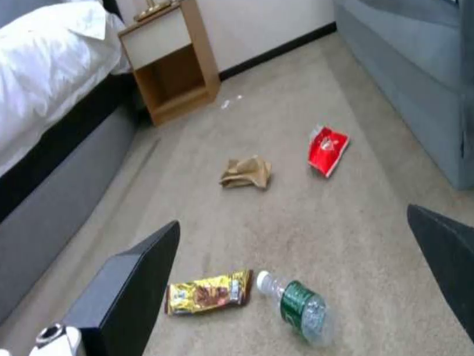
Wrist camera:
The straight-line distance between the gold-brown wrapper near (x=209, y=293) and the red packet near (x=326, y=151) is 438 millimetres.
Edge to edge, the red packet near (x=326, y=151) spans 95 millimetres.
